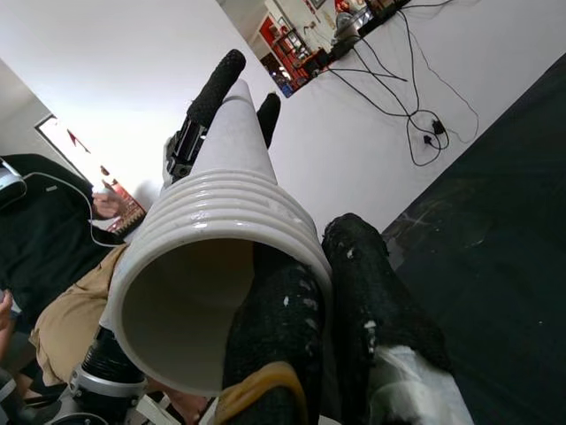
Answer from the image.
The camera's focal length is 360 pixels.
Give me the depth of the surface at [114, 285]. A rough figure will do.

about 7 centimeters

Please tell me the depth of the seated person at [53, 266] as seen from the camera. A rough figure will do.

about 92 centimeters

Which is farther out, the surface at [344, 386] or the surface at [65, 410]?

the surface at [65, 410]

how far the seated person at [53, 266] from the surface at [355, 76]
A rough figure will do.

about 108 centimeters

